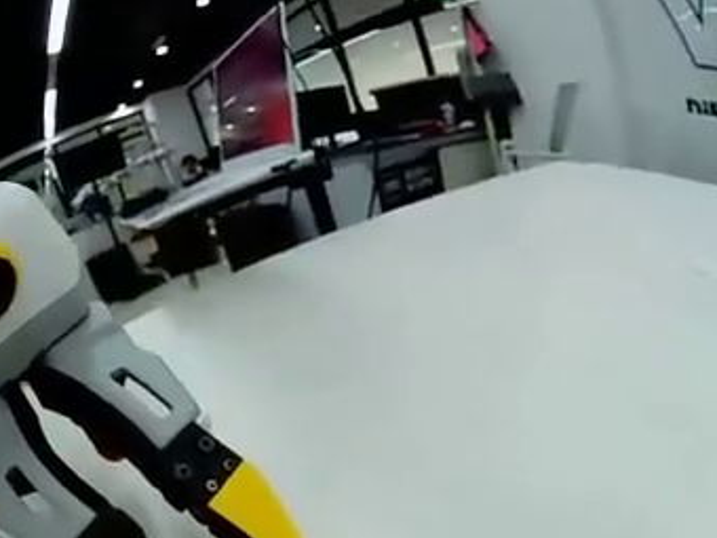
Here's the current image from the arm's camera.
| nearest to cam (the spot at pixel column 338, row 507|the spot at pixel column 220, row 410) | The spot at pixel column 338, row 507. |
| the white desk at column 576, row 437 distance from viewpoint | 18.7 cm. |
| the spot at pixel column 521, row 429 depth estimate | 20.0 cm. |
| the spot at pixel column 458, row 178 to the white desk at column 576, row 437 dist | 215.7 cm. |
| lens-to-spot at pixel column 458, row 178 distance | 223.2 cm. |
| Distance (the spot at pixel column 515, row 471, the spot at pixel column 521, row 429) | 2.8 cm. |
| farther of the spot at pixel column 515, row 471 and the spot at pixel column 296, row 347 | The spot at pixel column 296, row 347. |
